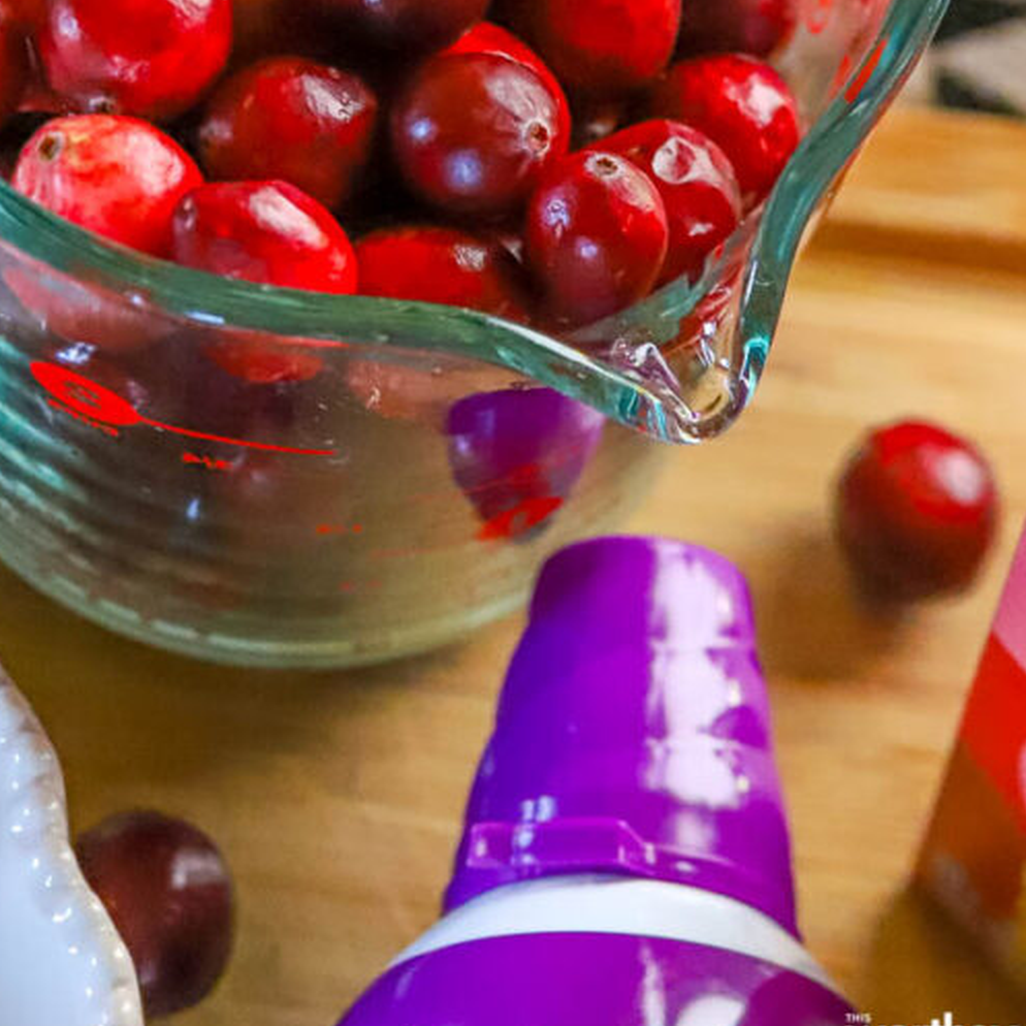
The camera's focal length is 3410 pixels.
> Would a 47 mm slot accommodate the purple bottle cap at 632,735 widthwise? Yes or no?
yes
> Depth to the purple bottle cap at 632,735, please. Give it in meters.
It's 0.297 m away.
